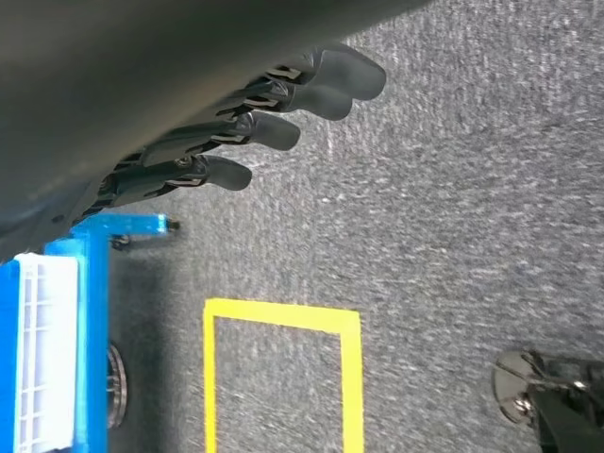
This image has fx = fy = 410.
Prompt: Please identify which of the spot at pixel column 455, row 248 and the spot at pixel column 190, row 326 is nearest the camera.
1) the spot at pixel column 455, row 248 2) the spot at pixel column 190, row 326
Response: 1)

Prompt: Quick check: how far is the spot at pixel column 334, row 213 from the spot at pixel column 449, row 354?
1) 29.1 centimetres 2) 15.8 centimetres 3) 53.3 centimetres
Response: 1)

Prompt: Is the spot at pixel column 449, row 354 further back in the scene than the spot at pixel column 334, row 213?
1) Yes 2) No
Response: 2)

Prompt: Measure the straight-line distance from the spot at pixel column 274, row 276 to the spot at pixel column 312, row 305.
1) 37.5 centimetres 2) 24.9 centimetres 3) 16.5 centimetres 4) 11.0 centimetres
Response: 4)

